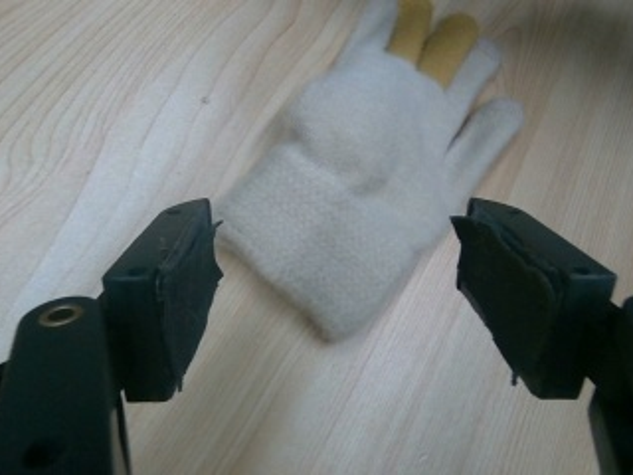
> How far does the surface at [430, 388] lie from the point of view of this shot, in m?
0.178
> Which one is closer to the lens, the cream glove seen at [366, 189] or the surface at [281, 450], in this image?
surface at [281, 450]
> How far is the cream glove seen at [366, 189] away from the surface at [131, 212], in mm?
99
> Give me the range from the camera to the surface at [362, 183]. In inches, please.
7.1
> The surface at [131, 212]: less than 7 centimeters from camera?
no
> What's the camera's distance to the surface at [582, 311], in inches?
2.9
